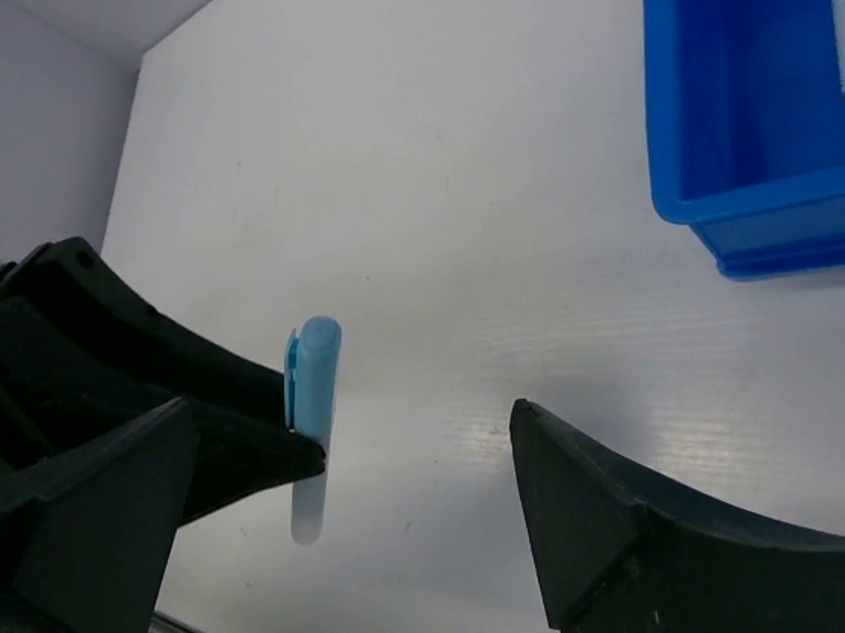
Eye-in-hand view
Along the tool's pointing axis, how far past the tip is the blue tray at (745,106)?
Around 191 millimeters.
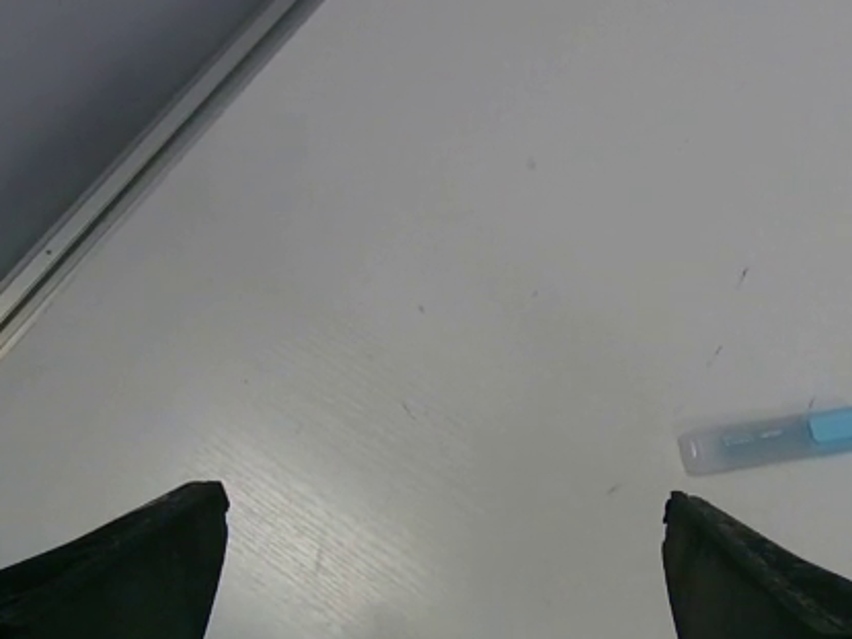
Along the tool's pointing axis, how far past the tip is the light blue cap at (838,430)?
Around 197 millimeters.
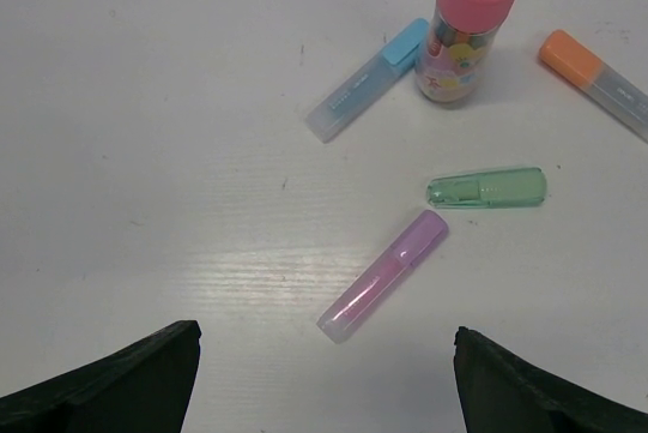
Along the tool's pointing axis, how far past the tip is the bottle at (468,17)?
Around 187 millimeters.
